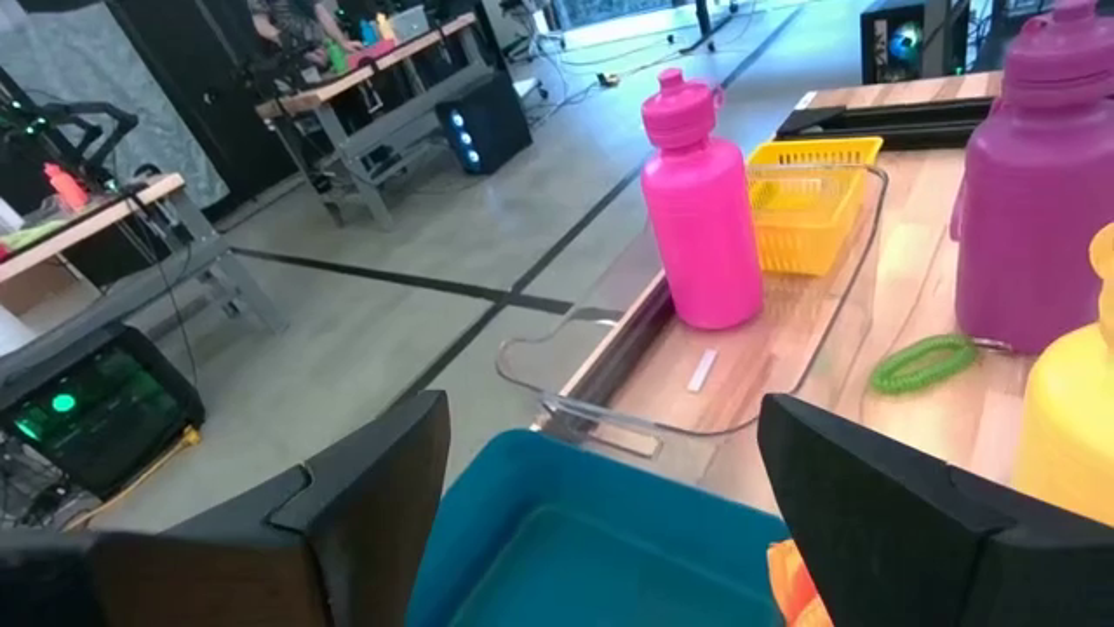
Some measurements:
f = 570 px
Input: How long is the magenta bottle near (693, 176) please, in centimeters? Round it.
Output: It measures roughly 19 cm.
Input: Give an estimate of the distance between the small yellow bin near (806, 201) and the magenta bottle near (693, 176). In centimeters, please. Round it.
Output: It comes to 24 cm.
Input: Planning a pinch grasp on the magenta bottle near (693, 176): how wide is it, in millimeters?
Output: Maybe 66 mm.
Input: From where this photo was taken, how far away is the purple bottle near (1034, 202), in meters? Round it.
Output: 0.29 m from the camera.
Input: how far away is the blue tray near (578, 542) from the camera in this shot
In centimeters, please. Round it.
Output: Somewhere near 35 cm.
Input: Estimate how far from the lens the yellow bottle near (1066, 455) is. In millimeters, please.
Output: The depth is 176 mm.
